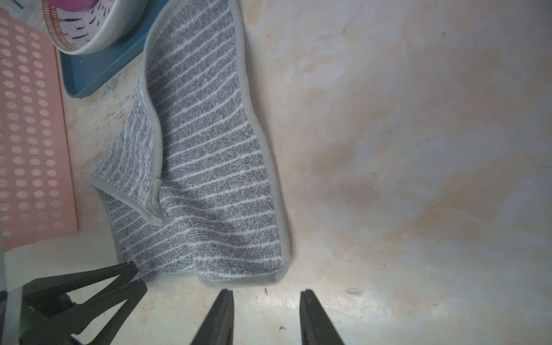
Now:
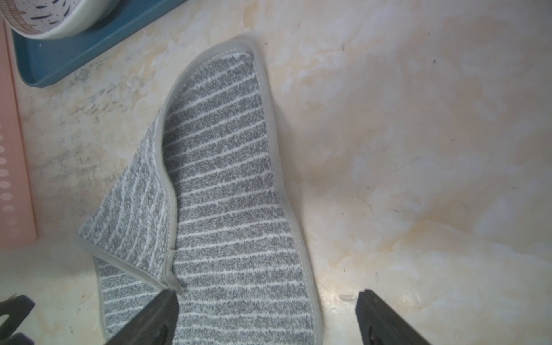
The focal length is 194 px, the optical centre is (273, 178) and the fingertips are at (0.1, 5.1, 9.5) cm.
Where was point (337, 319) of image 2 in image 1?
[342, 312]
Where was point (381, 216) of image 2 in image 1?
[389, 203]
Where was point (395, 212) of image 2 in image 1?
[403, 199]
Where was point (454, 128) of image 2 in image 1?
[467, 104]
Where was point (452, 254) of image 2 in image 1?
[470, 243]
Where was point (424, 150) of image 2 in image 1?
[434, 130]
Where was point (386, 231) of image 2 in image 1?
[394, 220]
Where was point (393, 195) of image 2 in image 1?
[400, 180]
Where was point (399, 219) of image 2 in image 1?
[408, 206]
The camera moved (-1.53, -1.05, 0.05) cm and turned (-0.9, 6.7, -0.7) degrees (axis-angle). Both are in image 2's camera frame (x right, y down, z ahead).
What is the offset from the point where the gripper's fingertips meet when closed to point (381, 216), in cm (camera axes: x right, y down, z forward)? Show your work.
In image 1: (389, 203)
Lens distortion: small
With the camera's turn undone = (389, 203) rotated by (0.9, -6.7, 0.7) degrees = (360, 200)
Disparity in x = 360 − 381 = -21 px
Pixels from centre = 360 − 273 = 87 px
Depth = (focal length × move right − pixels from centre × move ahead) / disparity = (194 × (-1.53) − 87 × 0.05) / (-21) = (-296.82 − 4.35) / (-21) = -301.17 / (-21) = 14.3 cm
Right of the camera ≈ 8.1 cm
Down from the camera ≈ 2.6 cm
Offset = (right, down, depth) − fingertips = (8.1, 2.6, 14.3) − (0.1, 5.1, 9.5) = (8.0, -2.5, 4.8) cm
Between the fingers? no
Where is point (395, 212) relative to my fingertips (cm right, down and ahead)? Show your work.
In image 1: (403, 199)
Lens distortion: small
With the camera's turn undone = (403, 199) rotated by (0.9, -6.7, 0.7) degrees = (372, 196)
Disparity in x = 372 − 395 = -23 px
Pixels from centre = 372 − 273 = 99 px
Depth = (focal length × move right − pixels from centre × move ahead) / disparity = (194 × (-1.53) − 99 × 0.05) / (-23) = (-296.82 − 4.95) / (-23) = -301.77 / (-23) = 13.1 cm
Right of the camera ≈ 8.3 cm
Down from the camera ≈ 2.1 cm
Offset = (right, down, depth) − fingertips = (8.3, 2.1, 13.1) − (0.1, 5.1, 9.5) = (8.2, -3.0, 3.6) cm
Between the fingers? no
